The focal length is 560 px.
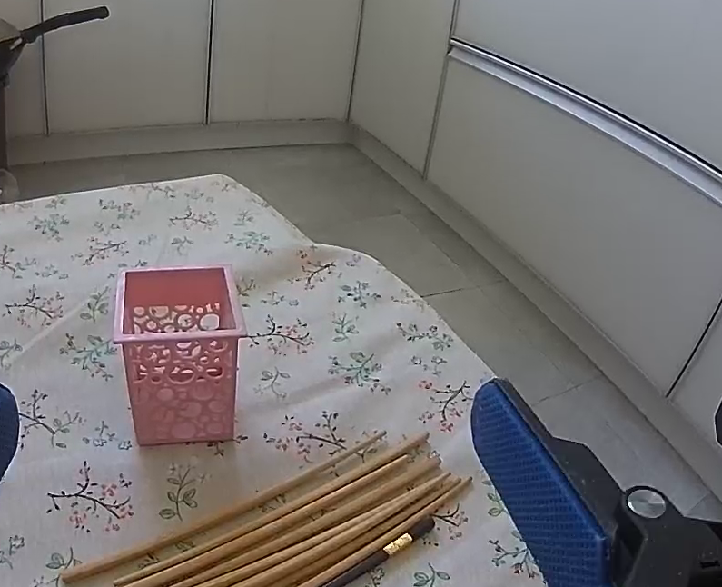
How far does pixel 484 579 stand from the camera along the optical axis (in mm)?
324

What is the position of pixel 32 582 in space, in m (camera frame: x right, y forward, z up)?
(-0.179, 0.255, -0.177)

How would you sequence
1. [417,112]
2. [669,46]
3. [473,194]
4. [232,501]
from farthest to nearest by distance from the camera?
[417,112] > [473,194] > [669,46] > [232,501]

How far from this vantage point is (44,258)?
1.609ft

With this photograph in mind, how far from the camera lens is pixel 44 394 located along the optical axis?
37.2 cm

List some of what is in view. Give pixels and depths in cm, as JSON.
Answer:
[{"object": "frame-centre pink holder", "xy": [176, 355], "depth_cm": 32.0}]

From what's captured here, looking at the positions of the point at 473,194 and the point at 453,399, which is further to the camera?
the point at 473,194

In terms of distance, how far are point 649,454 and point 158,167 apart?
1242mm

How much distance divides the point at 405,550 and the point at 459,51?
1.004 m

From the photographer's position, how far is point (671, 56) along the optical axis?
2.179 feet

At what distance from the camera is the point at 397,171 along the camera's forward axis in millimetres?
1411

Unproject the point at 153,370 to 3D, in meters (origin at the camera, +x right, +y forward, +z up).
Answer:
(-0.123, 0.321, -0.048)

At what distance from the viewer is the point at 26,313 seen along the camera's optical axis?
0.424 m

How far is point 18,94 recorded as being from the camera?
1069mm

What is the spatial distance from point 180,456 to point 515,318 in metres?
0.806

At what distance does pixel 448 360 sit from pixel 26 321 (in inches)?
14.58

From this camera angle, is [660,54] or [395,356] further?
[660,54]

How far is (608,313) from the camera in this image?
2.869ft
